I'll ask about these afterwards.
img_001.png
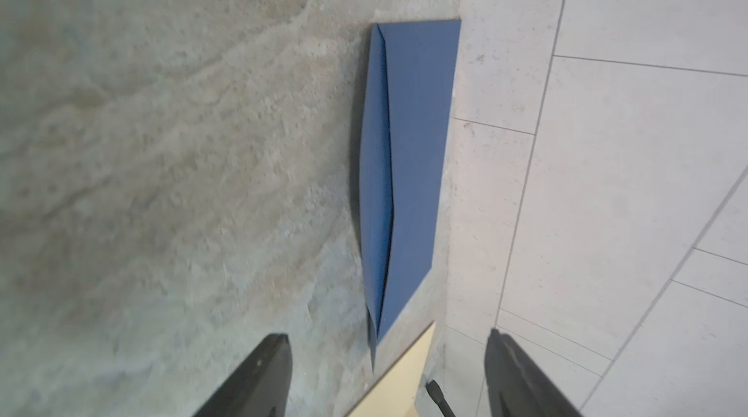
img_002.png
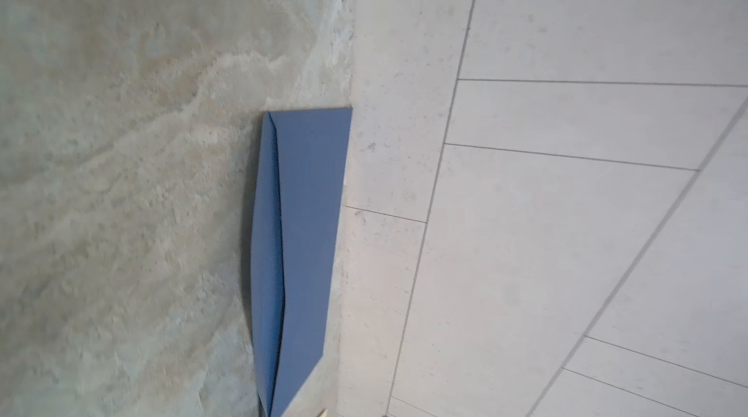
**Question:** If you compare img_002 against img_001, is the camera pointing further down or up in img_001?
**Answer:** down

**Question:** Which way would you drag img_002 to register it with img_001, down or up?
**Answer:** up

